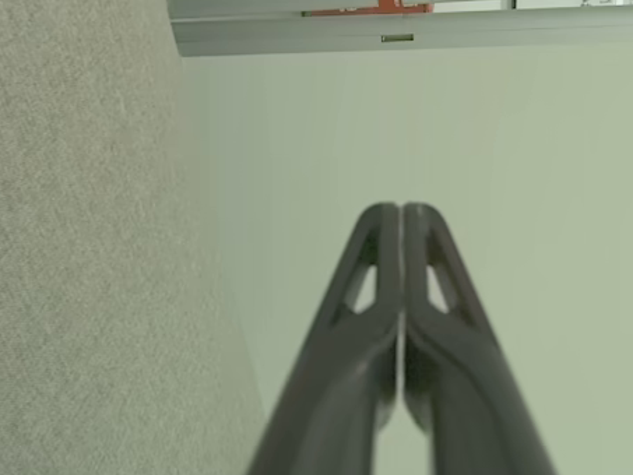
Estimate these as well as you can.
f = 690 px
Can you measure the surface at <14, 327> to the surface at <583, 319>?
79.3 centimetres
Tell me if the surface at <104, 464> is beyond 76 centimetres from the camera. (Y/N)
N
If I'm looking through this camera, how far away is the surface at <489, 158>?
77.1 centimetres
